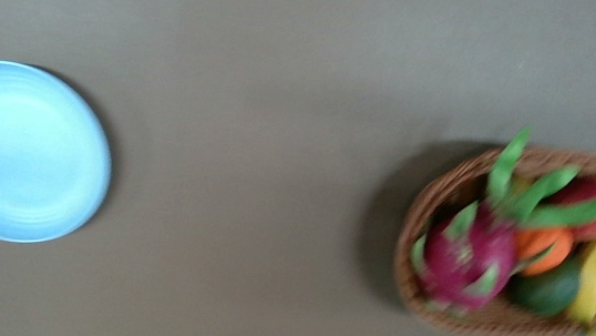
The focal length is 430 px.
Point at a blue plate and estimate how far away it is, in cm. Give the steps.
Position in the image: (8, 146)
Endpoints: (9, 62), (9, 240)
Apparent size = 240 - 62 = 178 px
Physical size ≈ 20.0 cm
Distance = focal length * physical size / apparent size = 430 * 20.0 / 178 = 48.3 cm
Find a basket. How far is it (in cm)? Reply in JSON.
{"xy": [451, 191], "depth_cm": 49.8}
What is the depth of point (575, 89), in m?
0.515
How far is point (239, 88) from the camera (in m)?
0.484
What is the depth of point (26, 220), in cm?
50.4
